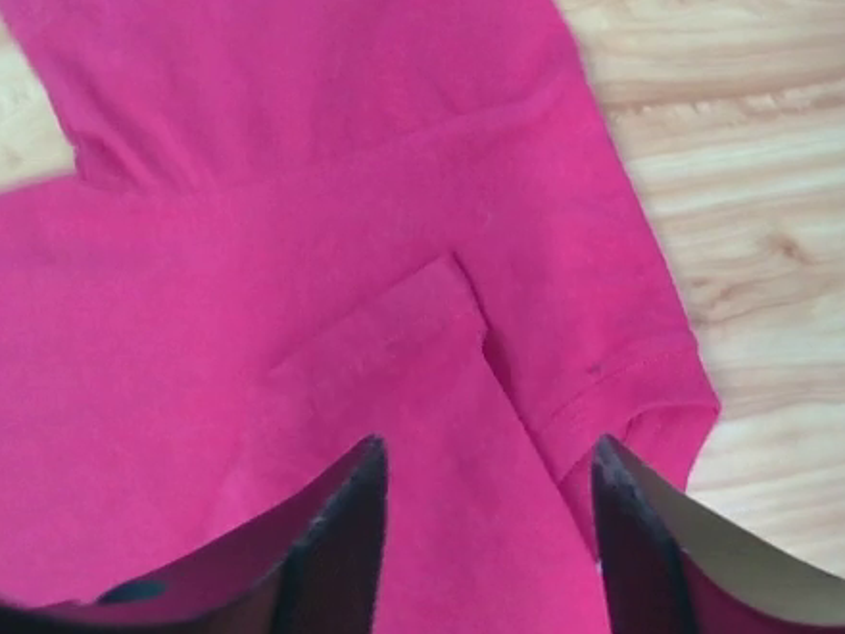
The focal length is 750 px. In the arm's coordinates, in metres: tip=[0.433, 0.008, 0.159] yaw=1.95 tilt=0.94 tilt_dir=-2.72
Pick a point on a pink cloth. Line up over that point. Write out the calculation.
Pink cloth: pixel (346, 216)
Going straight down, the gripper lands at: (517, 436)
Offset right in the image: about -0.068 m
Offset up in the image: about 0.087 m
Image right, in the arm's axes = (cos(yaw), sin(yaw)) = (cos(1.95), sin(1.95)) = (-0.370, 0.929)
Image up, in the arm's axes = (-sin(yaw), cos(yaw)) = (-0.929, -0.370)
Move = offset right * image right + offset up * image up = -0.068 * (-0.370, 0.929) + 0.087 * (-0.929, -0.370) = (-0.056, -0.095) m
Target = tip + move = (0.433, 0.008) + (-0.056, -0.095) = (0.377, -0.087) m
Distance to move = sqrt((-0.056)^2 + (-0.095)^2) = 0.110 m
Lined up to begin with (within 0.02 m)? 0.110 >= 0.02, so no
